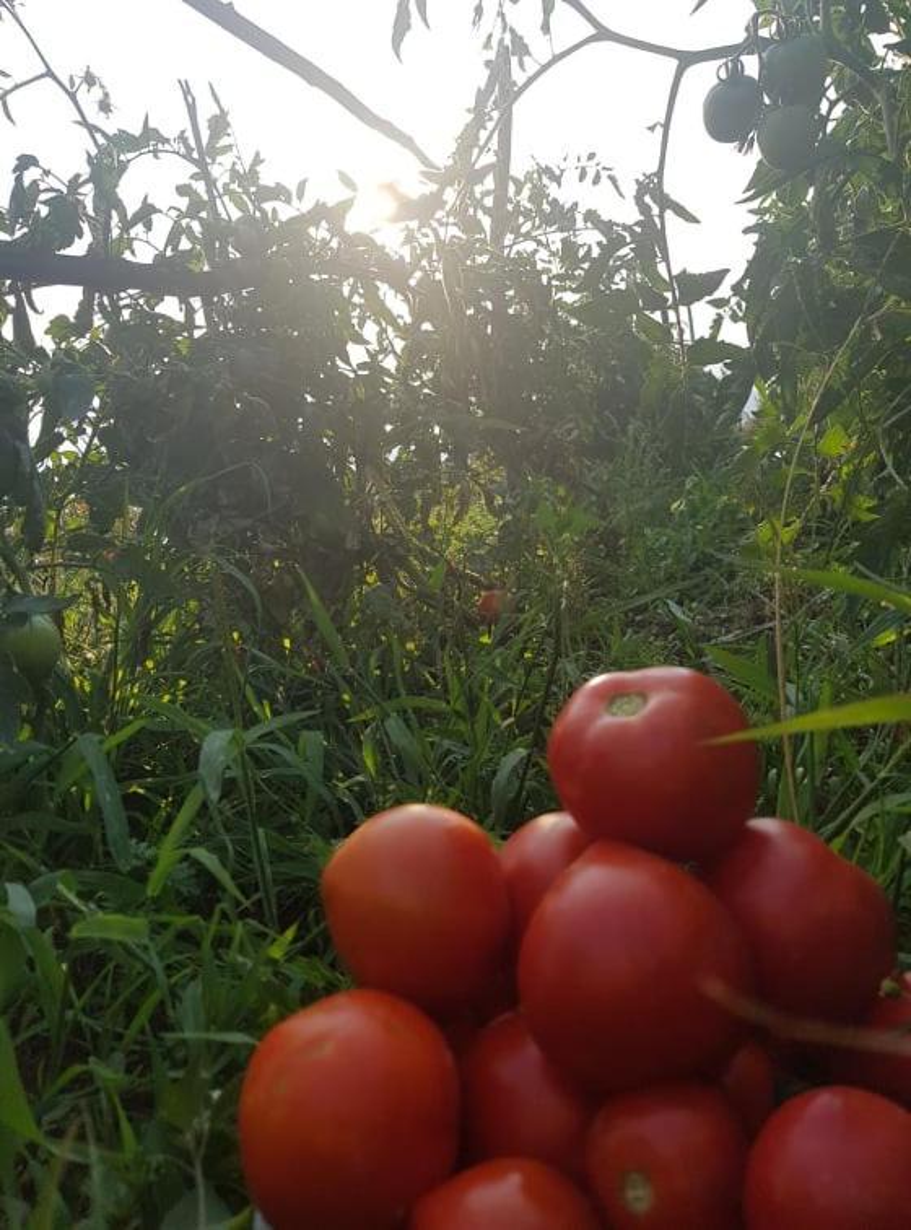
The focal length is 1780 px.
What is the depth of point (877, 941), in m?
1.052
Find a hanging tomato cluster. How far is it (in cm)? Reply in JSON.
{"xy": [778, 104], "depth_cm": 158.7}
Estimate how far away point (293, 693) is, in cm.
179.5
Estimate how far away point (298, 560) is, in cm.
195.8
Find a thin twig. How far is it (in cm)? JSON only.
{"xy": [662, 200], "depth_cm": 177.4}
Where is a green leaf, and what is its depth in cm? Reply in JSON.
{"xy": [108, 799], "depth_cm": 133.2}
